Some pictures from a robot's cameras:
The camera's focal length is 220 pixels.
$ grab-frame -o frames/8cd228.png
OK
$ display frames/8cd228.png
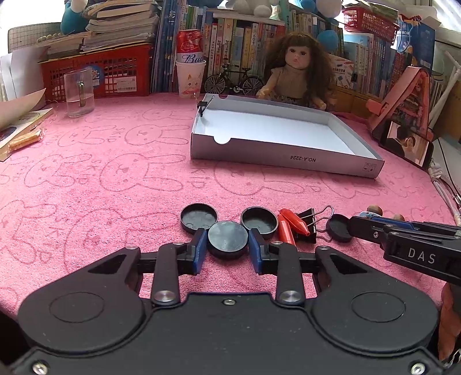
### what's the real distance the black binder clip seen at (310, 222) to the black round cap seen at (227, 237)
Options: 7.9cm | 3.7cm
7.9cm

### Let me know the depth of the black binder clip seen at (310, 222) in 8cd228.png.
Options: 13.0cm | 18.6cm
18.6cm

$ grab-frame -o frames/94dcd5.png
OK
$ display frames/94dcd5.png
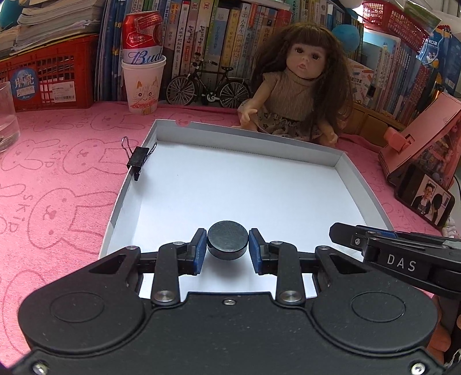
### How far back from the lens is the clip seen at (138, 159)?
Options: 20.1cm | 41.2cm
20.1cm

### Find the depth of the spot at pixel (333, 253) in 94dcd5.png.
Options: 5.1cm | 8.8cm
8.8cm

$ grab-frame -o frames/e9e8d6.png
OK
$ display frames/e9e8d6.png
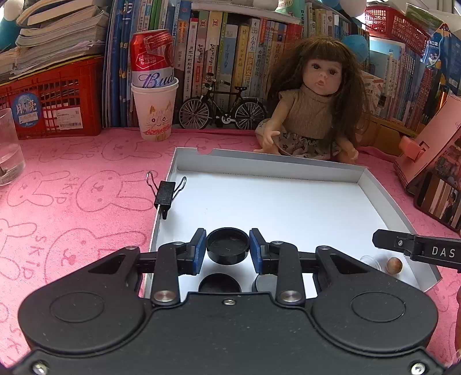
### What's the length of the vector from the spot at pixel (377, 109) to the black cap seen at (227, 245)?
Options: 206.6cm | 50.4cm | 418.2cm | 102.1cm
50.4cm

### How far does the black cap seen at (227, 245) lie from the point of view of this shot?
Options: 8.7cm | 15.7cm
15.7cm

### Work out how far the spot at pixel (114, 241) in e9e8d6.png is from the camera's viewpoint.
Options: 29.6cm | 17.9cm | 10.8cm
17.9cm

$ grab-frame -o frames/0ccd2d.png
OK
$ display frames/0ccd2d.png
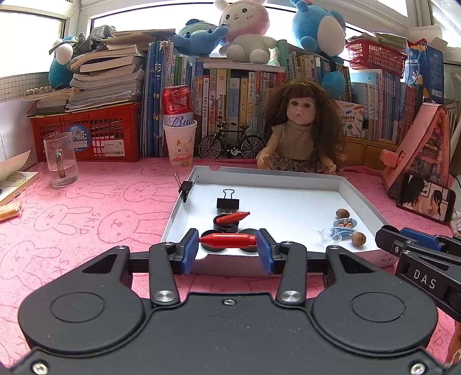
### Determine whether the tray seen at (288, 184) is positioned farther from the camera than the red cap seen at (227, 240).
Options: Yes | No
Yes

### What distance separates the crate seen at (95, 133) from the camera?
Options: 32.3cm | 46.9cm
46.9cm

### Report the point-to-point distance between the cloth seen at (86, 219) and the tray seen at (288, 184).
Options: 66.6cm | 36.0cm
36.0cm

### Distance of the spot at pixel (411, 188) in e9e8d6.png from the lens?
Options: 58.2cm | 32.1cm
32.1cm

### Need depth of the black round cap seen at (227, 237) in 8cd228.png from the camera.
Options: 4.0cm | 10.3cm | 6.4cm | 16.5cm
16.5cm

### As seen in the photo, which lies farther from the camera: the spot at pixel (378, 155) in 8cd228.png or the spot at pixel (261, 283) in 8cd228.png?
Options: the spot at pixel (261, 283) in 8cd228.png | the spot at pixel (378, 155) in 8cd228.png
the spot at pixel (378, 155) in 8cd228.png

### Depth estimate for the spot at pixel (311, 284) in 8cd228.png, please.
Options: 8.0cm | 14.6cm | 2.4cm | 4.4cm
14.6cm

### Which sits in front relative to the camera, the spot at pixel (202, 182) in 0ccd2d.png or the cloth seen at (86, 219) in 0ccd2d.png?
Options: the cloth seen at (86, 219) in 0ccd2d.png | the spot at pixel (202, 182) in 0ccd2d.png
the cloth seen at (86, 219) in 0ccd2d.png

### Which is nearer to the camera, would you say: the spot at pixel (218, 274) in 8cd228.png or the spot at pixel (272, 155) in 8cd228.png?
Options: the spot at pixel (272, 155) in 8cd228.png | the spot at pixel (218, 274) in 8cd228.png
the spot at pixel (218, 274) in 8cd228.png

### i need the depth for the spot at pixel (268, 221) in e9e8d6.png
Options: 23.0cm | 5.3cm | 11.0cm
23.0cm

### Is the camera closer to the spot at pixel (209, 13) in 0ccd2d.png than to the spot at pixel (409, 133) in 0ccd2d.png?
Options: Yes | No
No

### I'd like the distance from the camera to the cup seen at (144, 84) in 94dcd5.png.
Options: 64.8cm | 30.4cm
30.4cm

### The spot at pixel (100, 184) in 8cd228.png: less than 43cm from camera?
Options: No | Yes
Yes

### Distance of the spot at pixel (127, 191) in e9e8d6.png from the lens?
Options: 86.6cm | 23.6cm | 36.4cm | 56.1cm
23.6cm

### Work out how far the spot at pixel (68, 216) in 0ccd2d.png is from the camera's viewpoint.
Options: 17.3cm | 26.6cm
26.6cm

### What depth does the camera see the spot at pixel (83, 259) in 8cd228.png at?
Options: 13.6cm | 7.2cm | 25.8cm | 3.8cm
13.6cm

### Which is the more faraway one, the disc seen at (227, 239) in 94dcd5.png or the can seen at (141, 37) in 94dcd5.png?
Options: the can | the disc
the can

